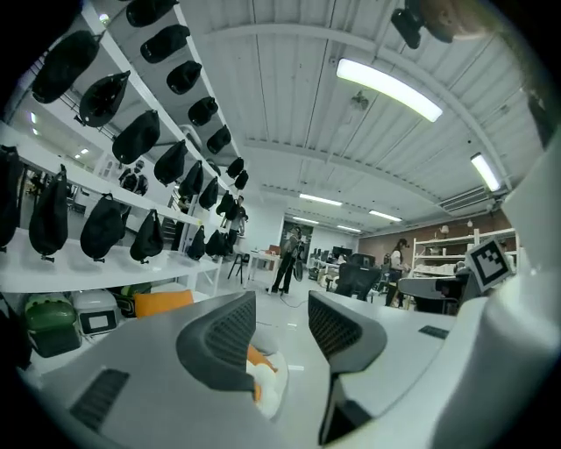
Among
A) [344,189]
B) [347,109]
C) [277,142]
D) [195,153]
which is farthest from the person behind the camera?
[344,189]

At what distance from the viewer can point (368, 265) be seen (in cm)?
130.2

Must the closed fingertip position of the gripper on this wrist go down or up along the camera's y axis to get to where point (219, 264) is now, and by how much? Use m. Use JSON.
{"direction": "down", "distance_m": 0.401}

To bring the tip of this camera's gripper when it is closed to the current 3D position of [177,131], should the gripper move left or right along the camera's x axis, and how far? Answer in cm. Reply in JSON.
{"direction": "left", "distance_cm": 58.9}

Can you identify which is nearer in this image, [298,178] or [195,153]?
[195,153]

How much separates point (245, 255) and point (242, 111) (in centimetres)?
295.7

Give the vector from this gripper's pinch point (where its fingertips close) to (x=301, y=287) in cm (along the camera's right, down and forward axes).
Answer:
(51.0, 158.1, 325.7)

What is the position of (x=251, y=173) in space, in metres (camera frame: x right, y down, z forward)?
(-0.868, -1.471, 3.448)

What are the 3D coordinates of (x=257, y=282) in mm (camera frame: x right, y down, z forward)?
(-609, 1349, 3006)

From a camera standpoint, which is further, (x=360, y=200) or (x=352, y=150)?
(x=360, y=200)

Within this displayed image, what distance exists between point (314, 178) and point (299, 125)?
1600 millimetres

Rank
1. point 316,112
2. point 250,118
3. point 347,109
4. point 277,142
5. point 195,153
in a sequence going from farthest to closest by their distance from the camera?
point 277,142
point 250,118
point 316,112
point 347,109
point 195,153

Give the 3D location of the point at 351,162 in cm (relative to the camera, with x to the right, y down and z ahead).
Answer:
(134.4, -126.0, 229.5)

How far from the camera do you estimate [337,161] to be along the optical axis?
229.5cm

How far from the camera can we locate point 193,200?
5.238ft

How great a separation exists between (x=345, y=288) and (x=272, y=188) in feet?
12.305

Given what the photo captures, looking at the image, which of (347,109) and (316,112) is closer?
(347,109)

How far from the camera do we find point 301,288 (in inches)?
126.57

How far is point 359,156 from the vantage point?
7.100 feet

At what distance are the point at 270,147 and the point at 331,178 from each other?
66.46 inches

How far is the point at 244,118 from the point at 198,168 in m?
1.884

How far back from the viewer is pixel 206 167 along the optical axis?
87.2 centimetres

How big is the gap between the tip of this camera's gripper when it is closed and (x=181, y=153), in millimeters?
821

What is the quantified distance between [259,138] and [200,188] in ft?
7.089

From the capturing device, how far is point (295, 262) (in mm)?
2685

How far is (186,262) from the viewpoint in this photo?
1.055 meters

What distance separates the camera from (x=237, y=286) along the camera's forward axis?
246.0cm
